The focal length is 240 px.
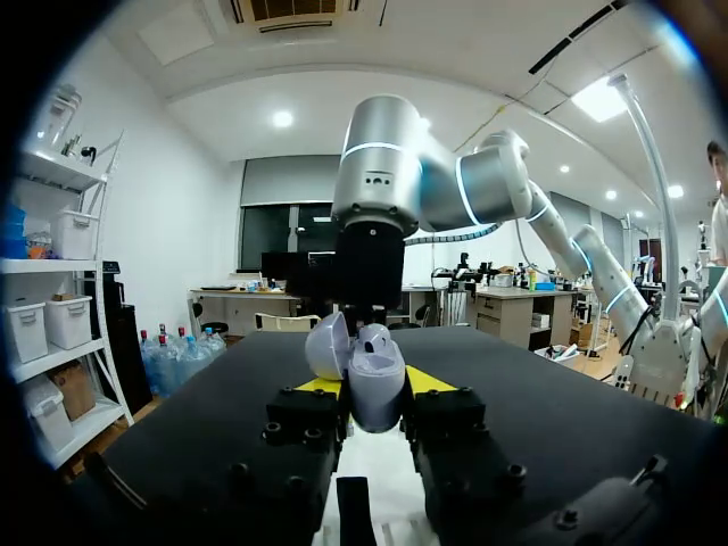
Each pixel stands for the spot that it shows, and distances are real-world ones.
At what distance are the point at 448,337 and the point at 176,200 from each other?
101.40 inches

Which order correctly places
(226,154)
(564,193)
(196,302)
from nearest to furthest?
(196,302), (226,154), (564,193)

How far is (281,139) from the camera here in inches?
90.53

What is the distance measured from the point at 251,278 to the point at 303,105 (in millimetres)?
2126

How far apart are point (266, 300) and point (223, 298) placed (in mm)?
609

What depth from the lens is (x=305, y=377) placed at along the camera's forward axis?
37.7 cm

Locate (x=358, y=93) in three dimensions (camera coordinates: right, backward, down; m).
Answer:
(-0.141, -1.620, -1.590)

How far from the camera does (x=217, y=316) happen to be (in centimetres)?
256.4

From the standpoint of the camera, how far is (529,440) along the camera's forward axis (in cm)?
17.4

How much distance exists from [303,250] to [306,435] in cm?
307.8

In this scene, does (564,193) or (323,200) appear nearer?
(323,200)

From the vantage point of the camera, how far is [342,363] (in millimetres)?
116

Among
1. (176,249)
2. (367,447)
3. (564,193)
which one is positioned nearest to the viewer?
(367,447)

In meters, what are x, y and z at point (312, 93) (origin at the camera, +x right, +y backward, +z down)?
(-0.542, -1.562, -1.585)

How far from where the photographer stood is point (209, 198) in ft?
7.536

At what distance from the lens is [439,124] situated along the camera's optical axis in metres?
2.084

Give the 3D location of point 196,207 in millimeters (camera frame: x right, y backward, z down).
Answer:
(-1997, -2042, -785)

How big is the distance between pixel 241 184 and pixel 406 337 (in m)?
3.190

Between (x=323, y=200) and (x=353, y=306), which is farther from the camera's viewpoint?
(x=323, y=200)

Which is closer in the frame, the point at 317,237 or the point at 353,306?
the point at 353,306

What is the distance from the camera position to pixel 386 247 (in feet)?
0.725

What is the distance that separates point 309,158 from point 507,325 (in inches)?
119.02

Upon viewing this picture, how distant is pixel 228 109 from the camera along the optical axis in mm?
1503
